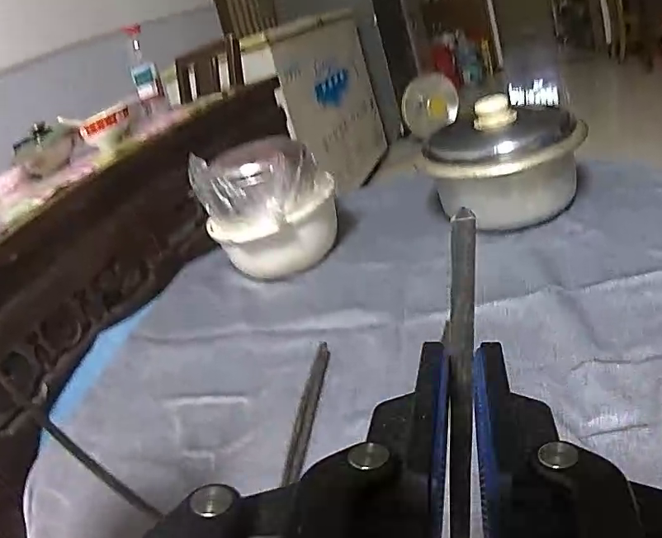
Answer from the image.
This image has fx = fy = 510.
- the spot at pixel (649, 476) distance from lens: 255 millimeters
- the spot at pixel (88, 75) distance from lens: 1736 millimeters
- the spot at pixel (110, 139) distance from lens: 890 millimeters
